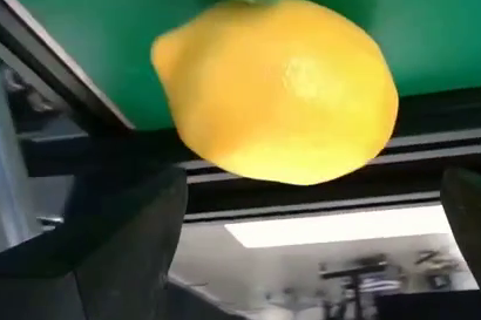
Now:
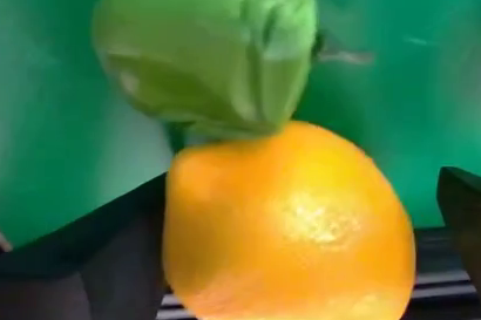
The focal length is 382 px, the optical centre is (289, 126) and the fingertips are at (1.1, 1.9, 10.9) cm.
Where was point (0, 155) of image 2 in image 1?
[111, 48]
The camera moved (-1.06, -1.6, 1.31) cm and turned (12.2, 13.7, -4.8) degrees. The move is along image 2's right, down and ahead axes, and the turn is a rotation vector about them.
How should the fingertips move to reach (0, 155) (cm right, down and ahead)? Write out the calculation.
Match in image 1: (111, 48)
Lens distortion: small
With the camera's turn undone = (111, 48) rotated by (-12.2, -13.7, 4.8) degrees = (-5, 105)
Parallax in y = 105 - 155 = -50 px
Pixels from centre = 105 - 126 = -21 px
Depth = (focal length · move down - pixels from centre · move ahead) / parallax = (382 · (-1.6) - (-21) · 1.31) / (-50) = (-611.2 - (-27.51)) / (-50) = -583.69 / (-50) = 11.7 cm
Right of the camera = (x - centre x) · depth / focal length = (0 - 289) · 11.7 / 382 = -8.9 cm
Down from the camera = (y - centre y) · depth / focal length = (155 - 126) · 11.7 / 382 = 0.9 cm
From the fingertips = (right, down, depth) - fingertips = (-8.9, 0.9, 11.7) - (1.1, 1.9, 10.9) = (-10.0, -1.0, 0.8) cm
Is that point where the fingertips would close? no
